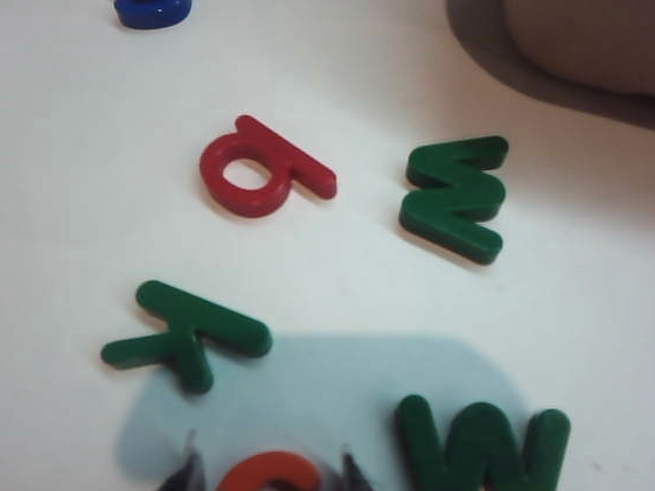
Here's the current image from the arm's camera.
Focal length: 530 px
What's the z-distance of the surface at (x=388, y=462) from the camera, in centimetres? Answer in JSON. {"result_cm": 10.6}
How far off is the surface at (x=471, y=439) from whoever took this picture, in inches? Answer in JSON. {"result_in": 4.0}
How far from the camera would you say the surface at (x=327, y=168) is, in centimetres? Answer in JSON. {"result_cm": 12.9}
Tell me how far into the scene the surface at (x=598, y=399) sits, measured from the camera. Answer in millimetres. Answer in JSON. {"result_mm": 110}
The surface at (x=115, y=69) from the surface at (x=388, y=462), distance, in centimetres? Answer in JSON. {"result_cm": 12.7}
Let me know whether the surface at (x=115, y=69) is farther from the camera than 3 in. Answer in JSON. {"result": true}
